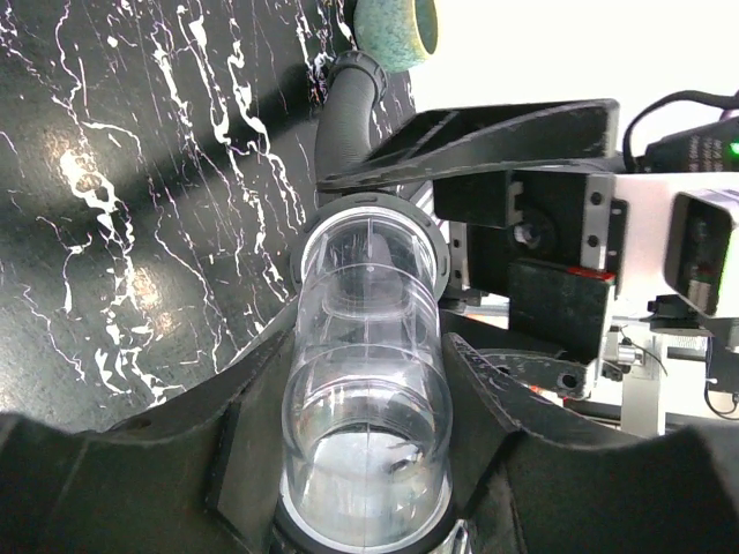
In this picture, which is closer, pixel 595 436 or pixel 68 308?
pixel 595 436

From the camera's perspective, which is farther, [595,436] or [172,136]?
[172,136]

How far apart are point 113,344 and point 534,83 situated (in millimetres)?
683

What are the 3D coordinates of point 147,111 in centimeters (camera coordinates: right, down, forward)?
(-16.0, -12.2, 32.0)

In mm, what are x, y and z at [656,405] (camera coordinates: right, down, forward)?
(635, 277, 992)

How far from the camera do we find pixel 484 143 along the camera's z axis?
187 mm

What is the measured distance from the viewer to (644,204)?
194 millimetres

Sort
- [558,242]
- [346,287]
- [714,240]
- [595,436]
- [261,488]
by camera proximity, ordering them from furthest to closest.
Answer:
[558,242]
[714,240]
[346,287]
[261,488]
[595,436]

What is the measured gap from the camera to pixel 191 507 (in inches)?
2.39

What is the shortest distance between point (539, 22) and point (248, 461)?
75.5 cm

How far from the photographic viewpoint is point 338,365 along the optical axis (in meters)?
0.114

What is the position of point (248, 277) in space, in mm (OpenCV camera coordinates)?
(-113, -3, 415)

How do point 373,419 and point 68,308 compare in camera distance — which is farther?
point 68,308

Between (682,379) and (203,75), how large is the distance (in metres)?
1.101

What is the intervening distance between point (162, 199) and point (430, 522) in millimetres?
306

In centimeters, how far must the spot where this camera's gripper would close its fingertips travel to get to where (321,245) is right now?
4.2

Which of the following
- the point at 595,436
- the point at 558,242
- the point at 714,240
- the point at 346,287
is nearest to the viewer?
the point at 595,436

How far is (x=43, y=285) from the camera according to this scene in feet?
0.864

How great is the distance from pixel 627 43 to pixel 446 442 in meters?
0.723

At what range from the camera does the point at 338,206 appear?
0.603 ft

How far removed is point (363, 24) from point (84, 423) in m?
0.515

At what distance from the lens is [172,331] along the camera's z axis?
1.130ft

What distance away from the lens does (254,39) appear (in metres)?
0.413

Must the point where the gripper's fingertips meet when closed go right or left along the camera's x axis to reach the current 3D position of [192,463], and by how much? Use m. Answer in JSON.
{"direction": "left", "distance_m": 0.021}

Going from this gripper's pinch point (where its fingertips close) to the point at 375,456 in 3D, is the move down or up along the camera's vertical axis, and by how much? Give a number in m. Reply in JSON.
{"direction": "down", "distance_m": 0.021}

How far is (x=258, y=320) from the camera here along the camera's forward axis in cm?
42.8

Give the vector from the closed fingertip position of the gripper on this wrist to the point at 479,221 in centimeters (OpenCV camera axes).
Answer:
(6.0, -5.1, 9.0)
